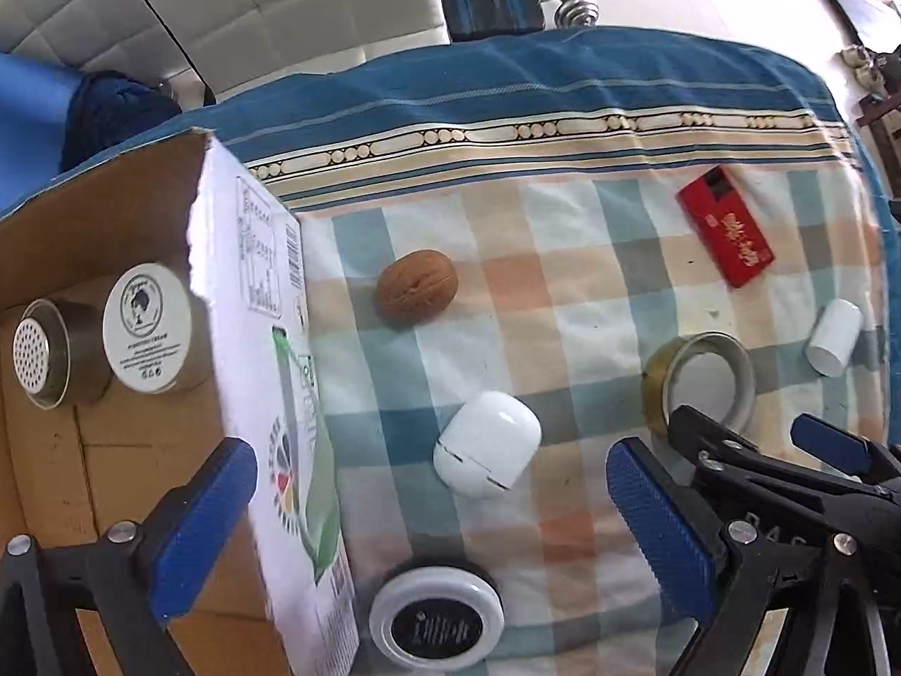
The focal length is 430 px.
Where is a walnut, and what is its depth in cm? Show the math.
Position in the image: (418, 286)
Opposite edges: (375, 303), (456, 271)
Size in pixels = √((456 − 375)² + (303 − 271)²) = 87 px
Physical size ≈ 4.2 cm
Depth = focal length × physical size / size in pixels = 430 × 4.2 / 87 = 20.8 cm
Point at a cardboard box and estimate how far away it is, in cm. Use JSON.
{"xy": [259, 372], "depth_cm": 14.3}
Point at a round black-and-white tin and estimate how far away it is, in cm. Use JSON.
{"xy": [437, 623], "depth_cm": 18.7}
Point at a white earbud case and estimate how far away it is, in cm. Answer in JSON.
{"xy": [486, 452], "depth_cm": 19.8}
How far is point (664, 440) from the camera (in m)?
0.205
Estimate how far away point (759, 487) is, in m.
0.094
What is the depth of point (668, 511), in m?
0.075
